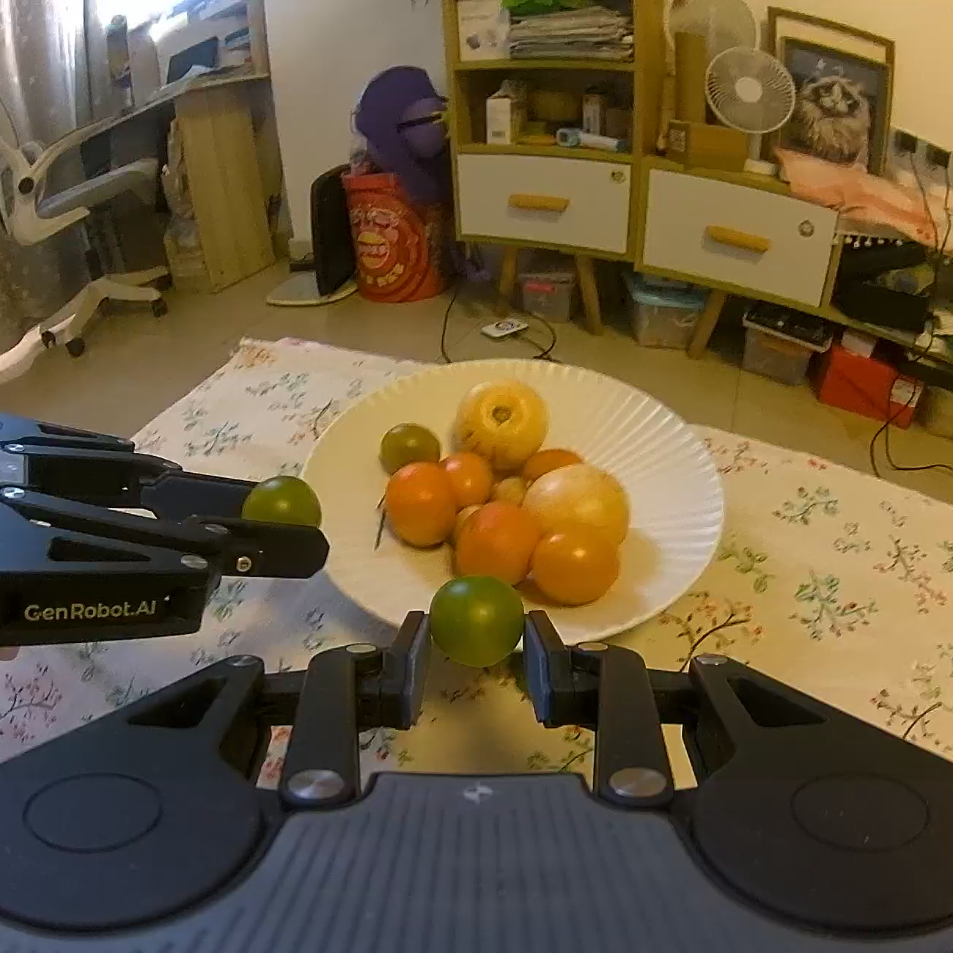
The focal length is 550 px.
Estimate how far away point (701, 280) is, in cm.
91.4
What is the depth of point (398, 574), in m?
0.233
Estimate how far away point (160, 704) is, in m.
0.068
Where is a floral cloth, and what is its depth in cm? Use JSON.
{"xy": [889, 603], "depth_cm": 22.8}
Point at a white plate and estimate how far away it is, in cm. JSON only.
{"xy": [600, 418], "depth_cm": 31.4}
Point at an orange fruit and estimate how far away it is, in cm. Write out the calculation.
Location: (498, 537)
Edges: (457, 534), (533, 547)
Size in pixels = sqrt((533 - 457)^2 + (547 - 534)^2) = 77 px
Physical size ≈ 3.3 cm
Depth = focal length * physical size / size in pixels = 550 * 3.3 / 77 = 23.6 cm
